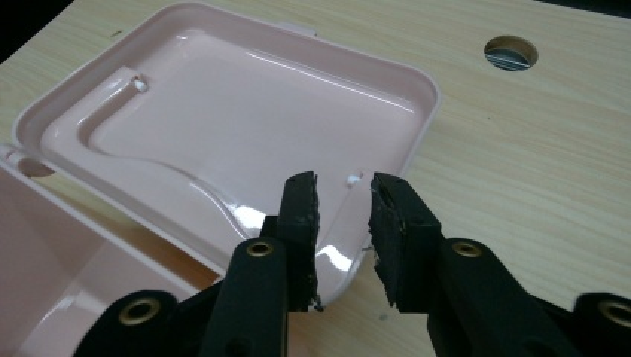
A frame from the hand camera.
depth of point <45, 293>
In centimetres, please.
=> 23.7 centimetres
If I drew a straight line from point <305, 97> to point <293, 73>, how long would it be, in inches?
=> 1.1 inches
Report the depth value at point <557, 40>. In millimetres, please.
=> 319 millimetres
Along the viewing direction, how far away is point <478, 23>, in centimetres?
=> 34.2 centimetres
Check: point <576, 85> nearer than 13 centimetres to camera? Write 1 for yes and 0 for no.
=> 0
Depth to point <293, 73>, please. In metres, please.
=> 0.251 metres
